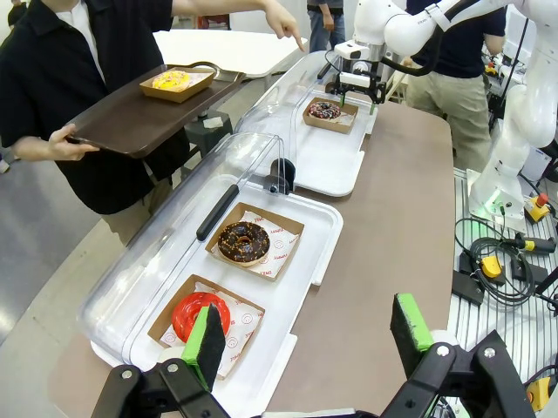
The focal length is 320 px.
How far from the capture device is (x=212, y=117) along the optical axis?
181.3cm

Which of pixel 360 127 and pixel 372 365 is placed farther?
pixel 360 127

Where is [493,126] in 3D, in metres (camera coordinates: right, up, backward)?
(1.578, 0.638, -1.876)

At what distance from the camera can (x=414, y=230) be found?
63.2 cm

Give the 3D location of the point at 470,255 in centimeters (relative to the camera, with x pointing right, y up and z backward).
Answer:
(51.2, -11.2, -73.1)

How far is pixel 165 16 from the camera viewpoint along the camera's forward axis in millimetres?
692

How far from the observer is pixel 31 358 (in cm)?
113.3

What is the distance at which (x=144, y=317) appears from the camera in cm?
32.0

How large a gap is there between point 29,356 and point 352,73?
1.879 metres

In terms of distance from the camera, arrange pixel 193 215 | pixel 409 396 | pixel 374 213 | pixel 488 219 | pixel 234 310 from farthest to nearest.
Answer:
pixel 488 219
pixel 374 213
pixel 234 310
pixel 193 215
pixel 409 396

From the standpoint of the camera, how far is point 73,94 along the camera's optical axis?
1.843ft

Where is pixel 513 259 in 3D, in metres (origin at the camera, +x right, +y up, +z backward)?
(0.686, -0.135, -0.733)

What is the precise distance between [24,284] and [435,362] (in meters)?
2.062

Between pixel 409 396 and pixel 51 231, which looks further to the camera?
pixel 51 231

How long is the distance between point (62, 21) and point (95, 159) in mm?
349

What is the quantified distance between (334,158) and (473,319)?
0.534 metres

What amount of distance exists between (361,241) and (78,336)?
22.27 inches

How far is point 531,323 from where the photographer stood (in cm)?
61.4

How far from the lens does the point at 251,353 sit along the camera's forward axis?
44.7 centimetres

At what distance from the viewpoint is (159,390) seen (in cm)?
9.8

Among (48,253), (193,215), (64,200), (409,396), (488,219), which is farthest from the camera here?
(64,200)

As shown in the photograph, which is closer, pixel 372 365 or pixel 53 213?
pixel 372 365

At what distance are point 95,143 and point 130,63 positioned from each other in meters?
0.279
